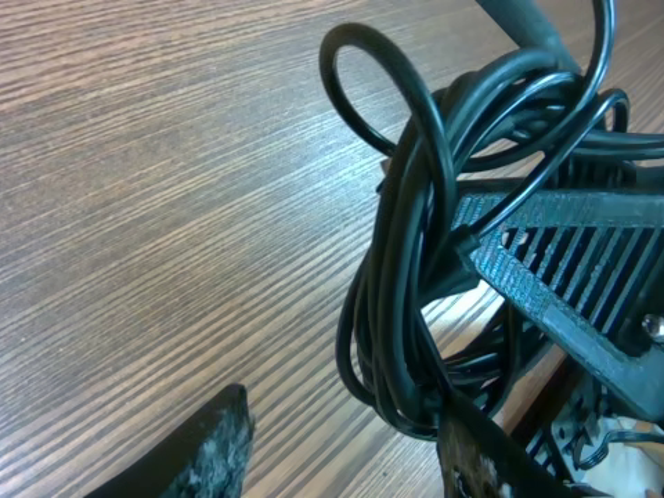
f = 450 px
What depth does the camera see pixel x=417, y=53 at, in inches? 13.1 in
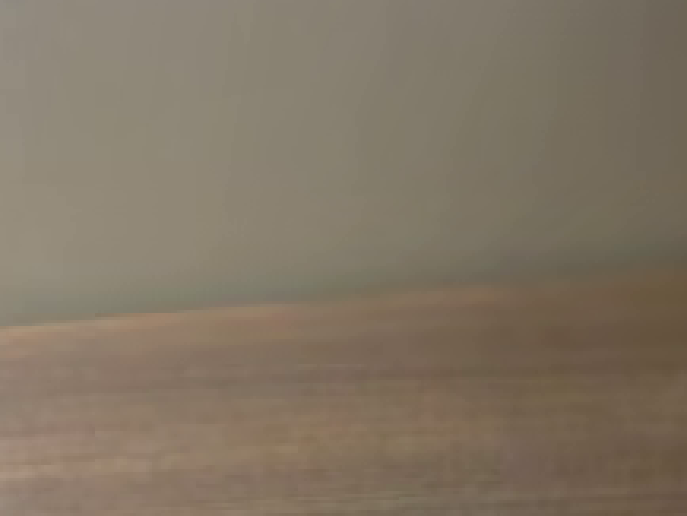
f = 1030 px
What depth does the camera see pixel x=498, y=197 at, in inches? 24.6 in
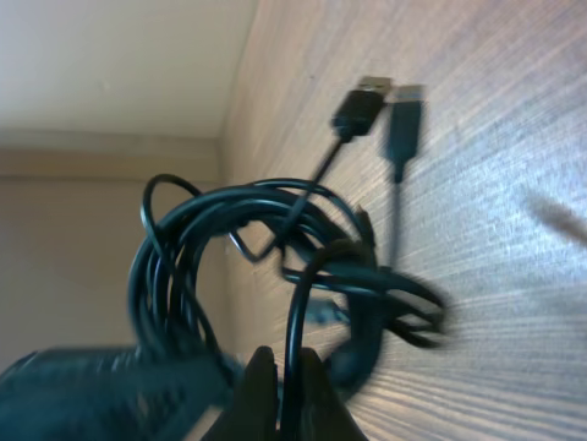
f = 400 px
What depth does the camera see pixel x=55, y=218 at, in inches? 32.4 in
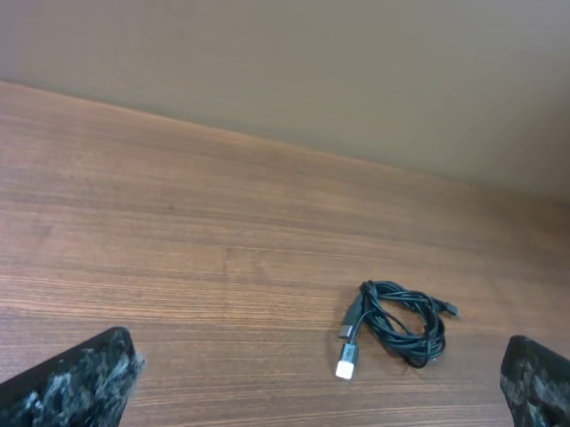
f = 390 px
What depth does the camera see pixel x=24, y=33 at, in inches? 20.9 in
